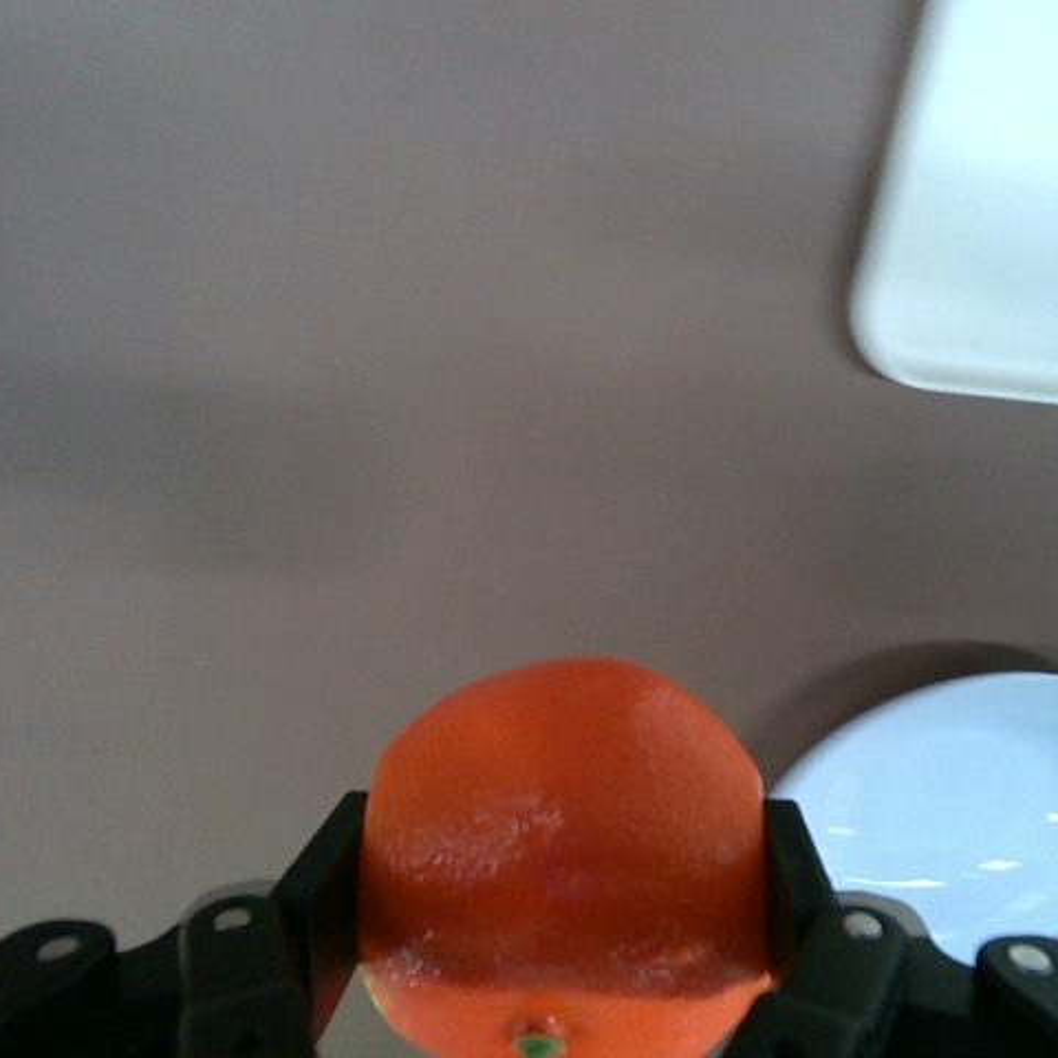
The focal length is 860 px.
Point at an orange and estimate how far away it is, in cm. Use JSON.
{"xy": [560, 876], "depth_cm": 12.4}
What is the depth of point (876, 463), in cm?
36.2
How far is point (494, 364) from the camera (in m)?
0.327
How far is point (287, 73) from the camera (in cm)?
27.5
